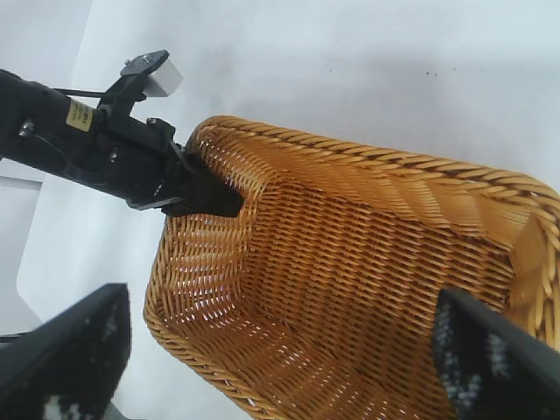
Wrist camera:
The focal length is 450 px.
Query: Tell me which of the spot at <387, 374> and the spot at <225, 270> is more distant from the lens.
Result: The spot at <225, 270>
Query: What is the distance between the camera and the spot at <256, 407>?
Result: Approximately 0.296 m
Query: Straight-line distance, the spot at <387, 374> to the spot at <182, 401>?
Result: Approximately 0.219 m
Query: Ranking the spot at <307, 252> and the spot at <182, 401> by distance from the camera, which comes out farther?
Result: The spot at <182, 401>
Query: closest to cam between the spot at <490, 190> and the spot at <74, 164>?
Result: The spot at <490, 190>
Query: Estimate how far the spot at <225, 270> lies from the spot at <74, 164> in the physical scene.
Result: Approximately 0.170 m
